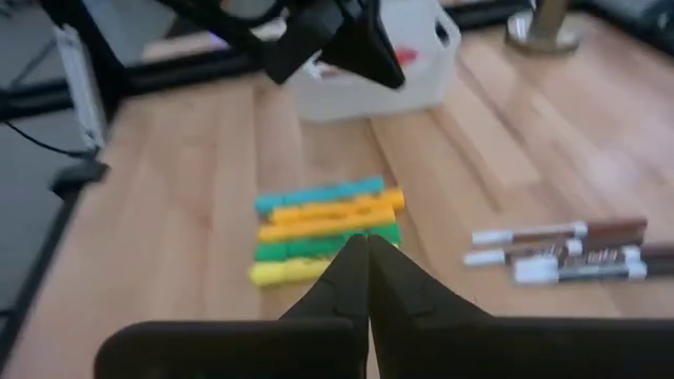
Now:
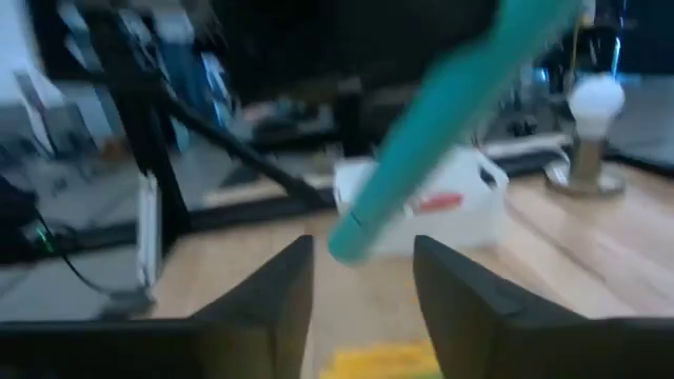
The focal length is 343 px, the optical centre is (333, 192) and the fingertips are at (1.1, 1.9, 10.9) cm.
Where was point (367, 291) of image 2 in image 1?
[316, 155]
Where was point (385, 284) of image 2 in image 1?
[334, 149]
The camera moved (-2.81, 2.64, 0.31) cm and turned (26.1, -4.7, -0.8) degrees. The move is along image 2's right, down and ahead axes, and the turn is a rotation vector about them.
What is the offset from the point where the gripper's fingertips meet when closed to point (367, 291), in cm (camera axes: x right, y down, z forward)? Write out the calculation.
Same point in image 1: (316, 155)
Lens distortion: small
With the camera's turn undone = (316, 155) rotated by (-26.1, 4.7, 0.8) degrees = (344, 316)
Disparity in y = 316 - 291 = 25 px
Pixels from centre = 316 - 192 = 124 px
Depth = (focal length * move down - pixels from centre * move ahead) / disparity = (343 * 2.64 - 124 * 0.31) / 25 = (905.52 - 38.44) / 25 = 867.08 / 25 = 34.7 cm
Right of the camera = (x - centre x) * depth / focal length = (367 - 333) * 34.7 / 343 = 3.4 cm
Down from the camera = (y - centre y) * depth / focal length = (291 - 192) * 34.7 / 343 = 10.0 cm
From the fingertips = (right, down, depth) - fingertips = (3.4, 10.0, 34.7) - (1.1, 1.9, 10.9) = (2.3, 8.1, 23.8) cm
Between the fingers? no
